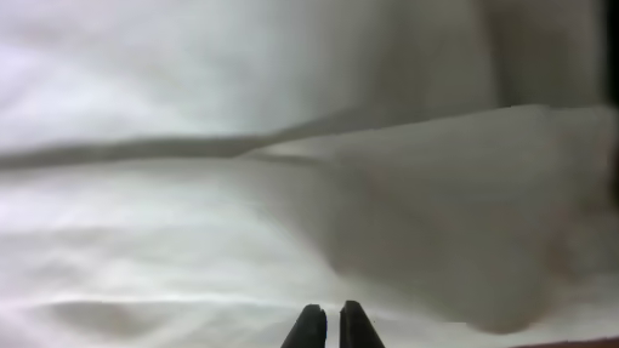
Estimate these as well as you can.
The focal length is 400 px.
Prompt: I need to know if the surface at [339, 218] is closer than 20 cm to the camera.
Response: yes

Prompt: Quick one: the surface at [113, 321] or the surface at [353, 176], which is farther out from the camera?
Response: the surface at [113, 321]

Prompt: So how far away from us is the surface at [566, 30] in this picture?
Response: 10.9 cm

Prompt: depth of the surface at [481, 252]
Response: 12.2 cm

